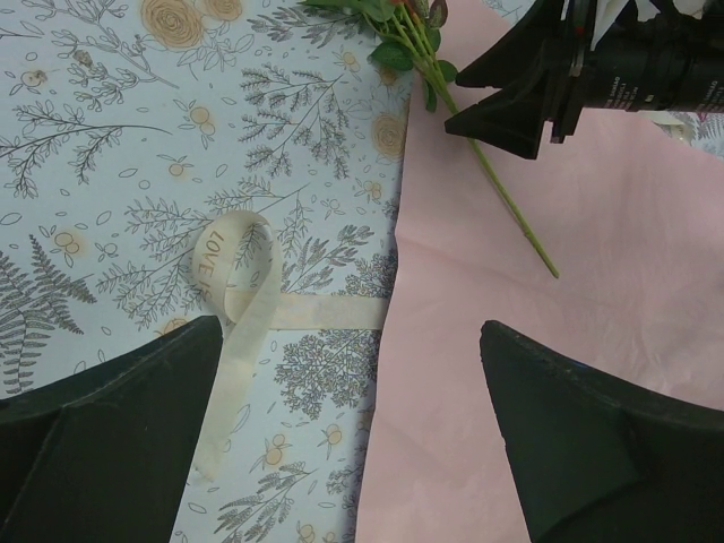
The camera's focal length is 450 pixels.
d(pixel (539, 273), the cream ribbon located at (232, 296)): 31.6 centimeters
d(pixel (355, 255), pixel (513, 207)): 18.7 centimeters
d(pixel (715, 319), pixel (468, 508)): 47.6 centimeters
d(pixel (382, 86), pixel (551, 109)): 14.1 centimeters
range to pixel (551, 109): 30.6 centimeters
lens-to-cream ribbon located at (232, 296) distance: 29.6 centimeters
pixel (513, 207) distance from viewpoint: 43.9 centimeters
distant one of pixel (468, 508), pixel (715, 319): pixel (715, 319)
